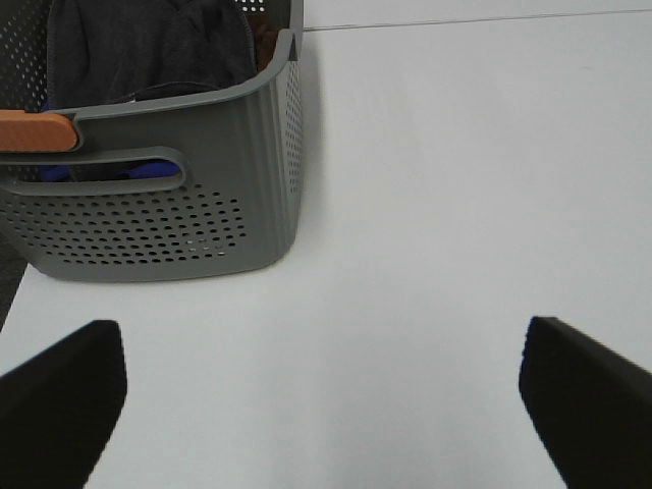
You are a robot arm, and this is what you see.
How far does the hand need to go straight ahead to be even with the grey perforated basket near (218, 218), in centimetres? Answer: 25.1 centimetres
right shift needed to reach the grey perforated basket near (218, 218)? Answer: No
